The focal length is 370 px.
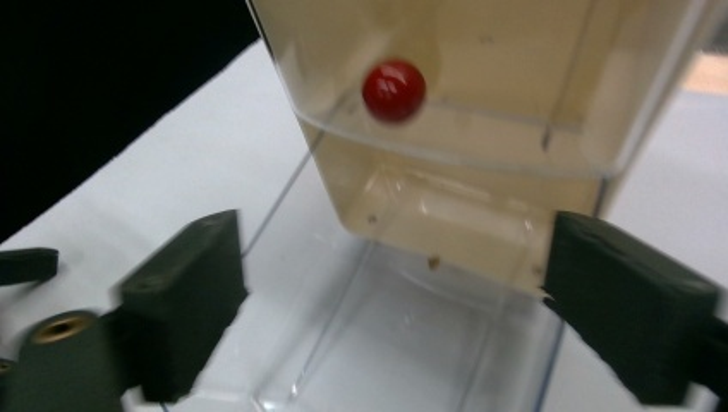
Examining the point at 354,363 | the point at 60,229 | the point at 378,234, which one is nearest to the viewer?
the point at 354,363

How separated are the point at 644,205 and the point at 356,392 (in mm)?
193

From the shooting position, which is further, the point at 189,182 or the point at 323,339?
the point at 189,182

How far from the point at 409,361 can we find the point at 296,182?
0.157 meters

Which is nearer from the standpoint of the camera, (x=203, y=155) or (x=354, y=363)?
(x=354, y=363)

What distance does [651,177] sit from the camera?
0.739 ft

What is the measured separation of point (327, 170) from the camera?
20.0 centimetres

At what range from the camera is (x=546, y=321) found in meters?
0.186

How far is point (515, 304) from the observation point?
7.63 inches

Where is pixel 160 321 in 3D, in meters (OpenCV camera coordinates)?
(-0.034, 0.019, 0.061)

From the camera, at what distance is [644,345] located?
0.209 feet

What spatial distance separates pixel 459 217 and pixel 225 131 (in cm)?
24.4

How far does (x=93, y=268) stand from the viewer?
274 mm

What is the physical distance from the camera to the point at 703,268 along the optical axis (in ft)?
0.610

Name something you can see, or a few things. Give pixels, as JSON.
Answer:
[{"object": "clear drawer", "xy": [404, 342]}]

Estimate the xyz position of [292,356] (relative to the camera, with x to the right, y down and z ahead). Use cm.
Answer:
(-3.8, 8.2, 20.2)

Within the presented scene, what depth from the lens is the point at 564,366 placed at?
172 millimetres

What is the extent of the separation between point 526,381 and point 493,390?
16 millimetres
